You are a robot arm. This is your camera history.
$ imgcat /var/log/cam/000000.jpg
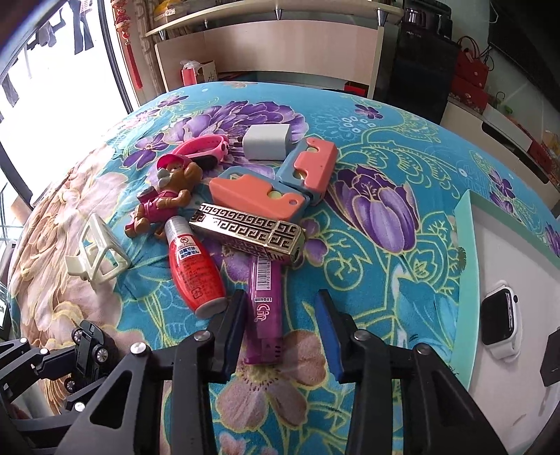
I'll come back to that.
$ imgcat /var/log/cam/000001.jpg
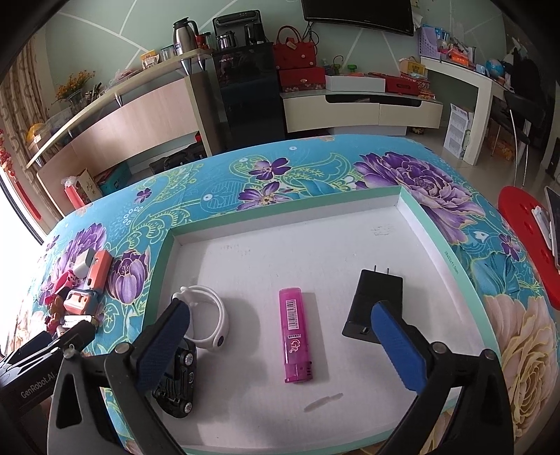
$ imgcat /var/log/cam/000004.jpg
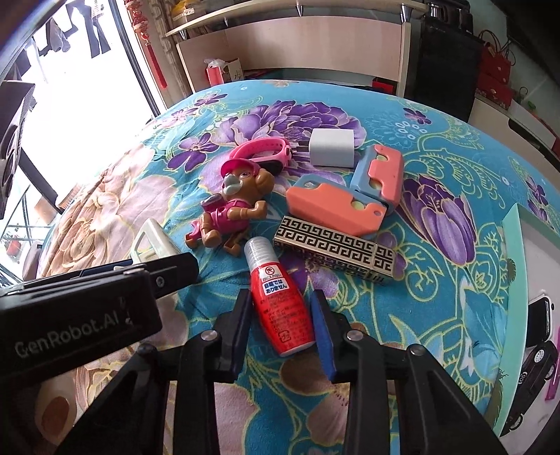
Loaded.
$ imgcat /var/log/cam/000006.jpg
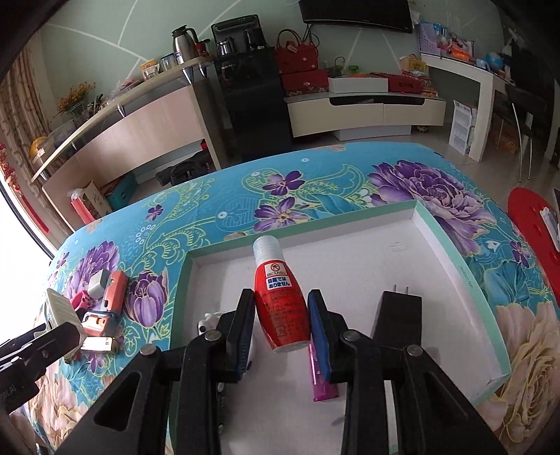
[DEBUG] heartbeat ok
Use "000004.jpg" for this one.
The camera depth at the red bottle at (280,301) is 11.0 centimeters.
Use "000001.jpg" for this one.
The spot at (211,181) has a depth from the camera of 33.8 centimeters.
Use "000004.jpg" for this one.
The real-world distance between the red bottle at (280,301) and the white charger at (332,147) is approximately 14.3 centimeters.
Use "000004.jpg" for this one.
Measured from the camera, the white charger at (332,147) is 17.8 centimeters away.
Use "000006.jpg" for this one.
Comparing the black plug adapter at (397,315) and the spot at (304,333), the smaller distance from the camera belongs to the spot at (304,333).
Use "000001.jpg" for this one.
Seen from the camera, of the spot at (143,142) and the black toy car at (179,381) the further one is the spot at (143,142).
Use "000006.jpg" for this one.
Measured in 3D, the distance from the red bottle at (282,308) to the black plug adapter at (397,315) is 10.4 centimeters.
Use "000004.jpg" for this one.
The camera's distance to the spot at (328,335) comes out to 8.1 centimeters.
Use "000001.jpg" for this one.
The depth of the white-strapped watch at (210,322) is 18.2 centimeters.
